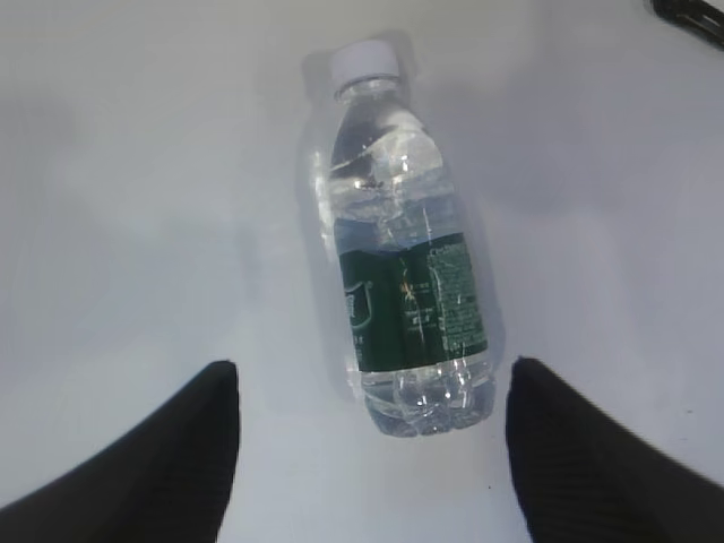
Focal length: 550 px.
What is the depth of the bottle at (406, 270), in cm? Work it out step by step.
True size ≈ 17.6 cm
Edge pixels: (363, 42), (437, 432)
Size in pixels = √((437 − 363)² + (432 − 42)²) = 397 px
Depth = focal length × true size / size in pixels = 550 × 17.6 / 397 = 24.4 cm
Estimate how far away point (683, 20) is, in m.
0.29
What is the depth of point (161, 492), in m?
0.08
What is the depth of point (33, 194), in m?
0.30
